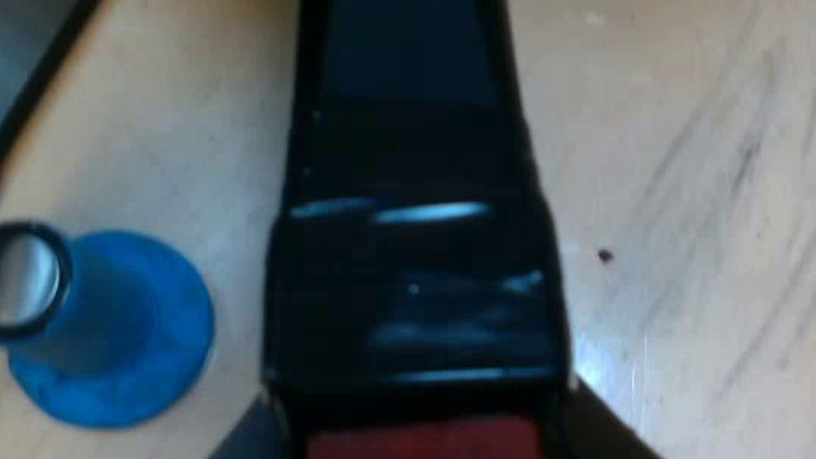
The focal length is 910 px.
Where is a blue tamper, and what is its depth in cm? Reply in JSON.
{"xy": [100, 316], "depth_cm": 19.1}
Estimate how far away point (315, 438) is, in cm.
7.4
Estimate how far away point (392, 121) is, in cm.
8.2
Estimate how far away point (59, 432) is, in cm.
23.3
